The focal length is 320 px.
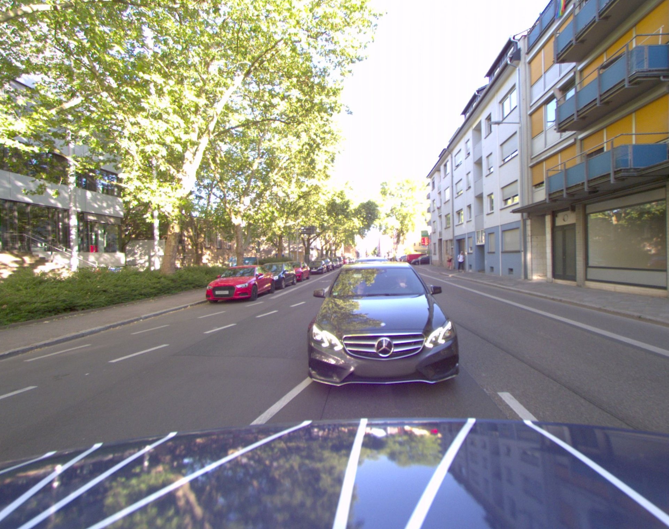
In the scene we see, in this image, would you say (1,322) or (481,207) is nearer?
(1,322)

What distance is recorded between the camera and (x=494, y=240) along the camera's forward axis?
69.7ft

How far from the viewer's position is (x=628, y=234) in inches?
457

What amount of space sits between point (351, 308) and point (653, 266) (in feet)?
46.9

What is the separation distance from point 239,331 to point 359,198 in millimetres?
44434

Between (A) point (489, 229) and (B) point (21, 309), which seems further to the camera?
(A) point (489, 229)

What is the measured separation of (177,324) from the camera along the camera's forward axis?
9615 millimetres

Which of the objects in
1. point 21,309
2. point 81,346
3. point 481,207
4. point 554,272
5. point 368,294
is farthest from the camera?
point 481,207

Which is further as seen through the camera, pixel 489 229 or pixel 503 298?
pixel 489 229

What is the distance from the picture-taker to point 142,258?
39.3m

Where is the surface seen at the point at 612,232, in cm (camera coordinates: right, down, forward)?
(1119, -129, 1168)

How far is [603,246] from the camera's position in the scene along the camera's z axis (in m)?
11.7

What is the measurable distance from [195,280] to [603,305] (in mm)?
16895

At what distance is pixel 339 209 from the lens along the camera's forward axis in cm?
3831

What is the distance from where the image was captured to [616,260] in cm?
1168

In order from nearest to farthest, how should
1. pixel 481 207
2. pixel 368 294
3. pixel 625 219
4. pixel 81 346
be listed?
pixel 368 294 → pixel 81 346 → pixel 625 219 → pixel 481 207

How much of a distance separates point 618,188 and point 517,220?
325 inches

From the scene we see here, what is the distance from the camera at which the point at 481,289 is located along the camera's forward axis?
15069 mm

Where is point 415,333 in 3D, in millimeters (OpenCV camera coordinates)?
(938, 782, 3546)

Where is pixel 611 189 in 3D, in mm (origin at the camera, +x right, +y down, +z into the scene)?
(8961, -2408, 9349)

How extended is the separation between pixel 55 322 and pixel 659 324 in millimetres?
15273

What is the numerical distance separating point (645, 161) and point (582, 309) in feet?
14.9

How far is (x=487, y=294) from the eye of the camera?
1309 centimetres
